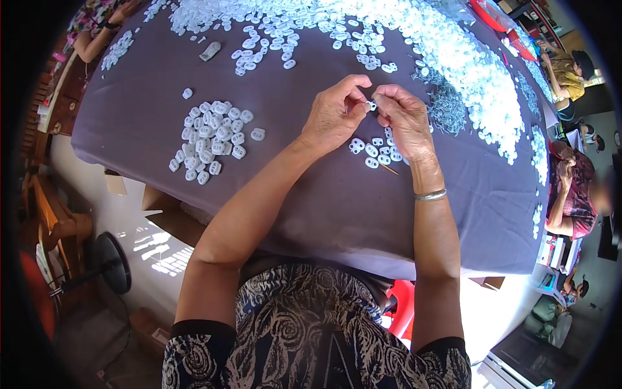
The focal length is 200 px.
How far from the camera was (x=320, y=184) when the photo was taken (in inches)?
11.94

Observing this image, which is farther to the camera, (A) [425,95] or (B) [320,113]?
(A) [425,95]

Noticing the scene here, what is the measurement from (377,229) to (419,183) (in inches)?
3.99

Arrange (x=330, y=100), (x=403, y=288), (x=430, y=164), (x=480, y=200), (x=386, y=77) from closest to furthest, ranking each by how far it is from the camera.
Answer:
(x=330, y=100), (x=430, y=164), (x=386, y=77), (x=480, y=200), (x=403, y=288)

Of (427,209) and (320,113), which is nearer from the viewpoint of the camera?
(320,113)

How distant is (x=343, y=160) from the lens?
306 millimetres

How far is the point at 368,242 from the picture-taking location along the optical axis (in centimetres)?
31.8

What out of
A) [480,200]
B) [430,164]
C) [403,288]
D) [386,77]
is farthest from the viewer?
[403,288]

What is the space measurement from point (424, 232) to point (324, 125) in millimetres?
219

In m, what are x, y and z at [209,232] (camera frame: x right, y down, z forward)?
(-0.155, 0.048, 0.243)

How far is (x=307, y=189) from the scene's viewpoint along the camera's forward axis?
0.986 feet

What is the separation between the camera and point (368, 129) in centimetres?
31.1

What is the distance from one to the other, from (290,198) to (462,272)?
1.411 feet

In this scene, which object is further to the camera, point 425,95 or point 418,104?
point 425,95

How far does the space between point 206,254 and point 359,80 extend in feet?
1.038

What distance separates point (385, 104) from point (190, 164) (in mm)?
317

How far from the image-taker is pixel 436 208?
10.66 inches

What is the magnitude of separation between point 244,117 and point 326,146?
14.7 cm

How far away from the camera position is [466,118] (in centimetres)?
32.8

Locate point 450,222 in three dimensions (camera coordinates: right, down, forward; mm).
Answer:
(205, 38, 269)

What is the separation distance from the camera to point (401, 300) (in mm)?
395

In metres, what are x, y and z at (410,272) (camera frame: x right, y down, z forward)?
(0.191, 0.159, 0.378)

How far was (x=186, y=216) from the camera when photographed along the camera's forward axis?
2.285 ft
